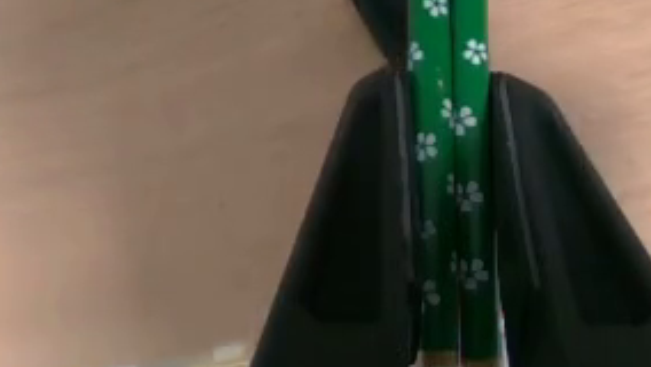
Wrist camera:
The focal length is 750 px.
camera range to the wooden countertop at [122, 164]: 0.209 meters
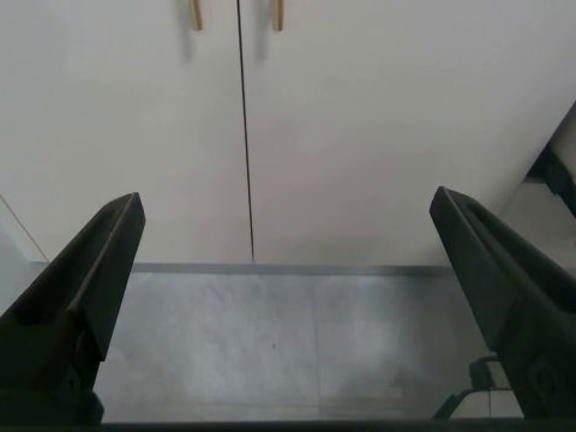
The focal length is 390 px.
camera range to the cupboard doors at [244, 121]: 0.466 meters
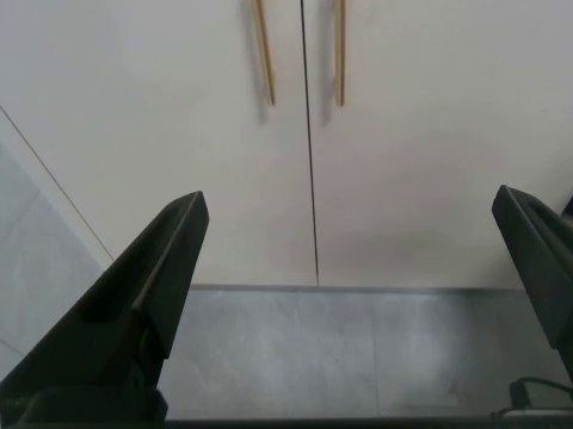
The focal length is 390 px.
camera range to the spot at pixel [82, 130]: 0.541 meters
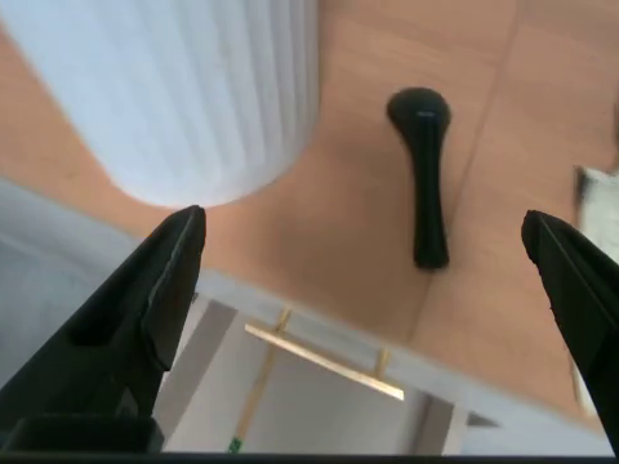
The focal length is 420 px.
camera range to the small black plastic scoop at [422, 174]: 0.284 meters
